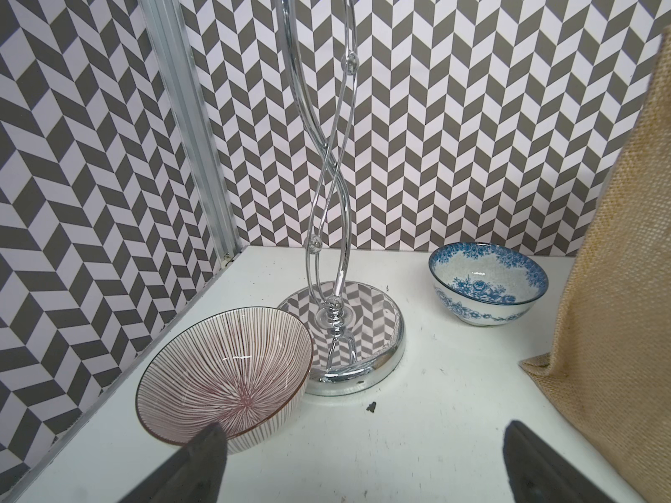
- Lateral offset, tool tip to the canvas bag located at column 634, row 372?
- 17.9 cm to the right
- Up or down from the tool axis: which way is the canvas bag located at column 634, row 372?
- down
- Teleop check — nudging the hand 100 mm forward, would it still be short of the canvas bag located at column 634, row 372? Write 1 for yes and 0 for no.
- 0
